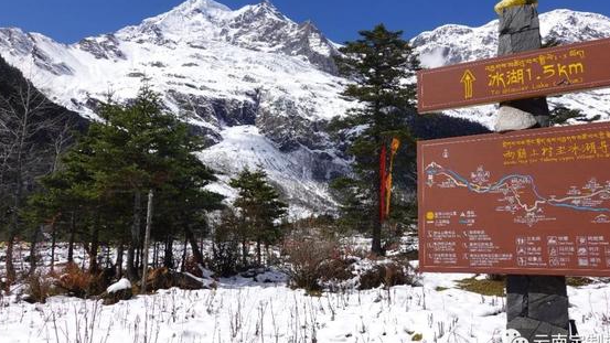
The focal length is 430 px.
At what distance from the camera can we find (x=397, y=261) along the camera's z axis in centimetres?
1225

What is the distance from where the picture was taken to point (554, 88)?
446cm

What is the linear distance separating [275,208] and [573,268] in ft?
77.4

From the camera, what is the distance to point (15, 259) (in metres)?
25.2

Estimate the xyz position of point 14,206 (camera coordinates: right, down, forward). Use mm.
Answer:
(-11788, 1437, 17720)

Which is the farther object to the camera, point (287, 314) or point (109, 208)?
point (109, 208)

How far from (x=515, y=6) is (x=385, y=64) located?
56.8ft

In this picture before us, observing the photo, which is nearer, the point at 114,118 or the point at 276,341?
the point at 276,341

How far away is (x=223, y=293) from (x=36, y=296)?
13.5ft

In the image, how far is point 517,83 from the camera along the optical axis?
15.3 ft

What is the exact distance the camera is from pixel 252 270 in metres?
17.6

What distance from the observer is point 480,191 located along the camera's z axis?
4579 mm

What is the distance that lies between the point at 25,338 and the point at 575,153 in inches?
286

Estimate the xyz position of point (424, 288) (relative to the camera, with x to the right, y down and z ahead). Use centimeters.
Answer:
(274, 269, 991)

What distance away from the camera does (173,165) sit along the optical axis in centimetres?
1494

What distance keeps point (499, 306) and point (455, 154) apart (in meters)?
4.53

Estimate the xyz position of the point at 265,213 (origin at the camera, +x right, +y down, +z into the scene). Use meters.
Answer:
(-2.35, 2.49, 25.74)

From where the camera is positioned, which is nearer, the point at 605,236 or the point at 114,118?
the point at 605,236

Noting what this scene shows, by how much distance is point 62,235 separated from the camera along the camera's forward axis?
73.1ft

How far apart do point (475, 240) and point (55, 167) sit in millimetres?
23632

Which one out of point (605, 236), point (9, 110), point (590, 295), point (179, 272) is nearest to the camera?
point (605, 236)

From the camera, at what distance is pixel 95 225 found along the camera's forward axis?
58.6 feet

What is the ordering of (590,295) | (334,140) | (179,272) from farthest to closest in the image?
(334,140)
(179,272)
(590,295)
